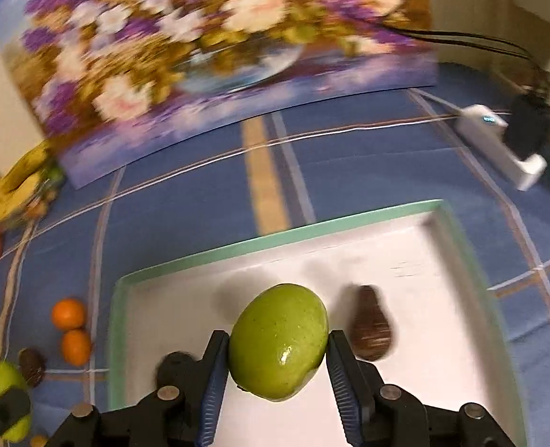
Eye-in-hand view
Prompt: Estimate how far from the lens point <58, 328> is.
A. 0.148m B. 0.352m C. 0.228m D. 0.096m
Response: C

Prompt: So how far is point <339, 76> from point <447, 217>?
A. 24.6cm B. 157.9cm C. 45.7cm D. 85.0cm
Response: A

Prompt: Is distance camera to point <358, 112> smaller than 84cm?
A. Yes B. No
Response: A

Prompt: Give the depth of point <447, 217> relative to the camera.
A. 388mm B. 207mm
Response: B

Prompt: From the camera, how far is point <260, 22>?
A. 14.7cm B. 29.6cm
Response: B

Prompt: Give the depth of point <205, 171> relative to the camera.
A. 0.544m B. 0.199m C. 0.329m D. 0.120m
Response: C

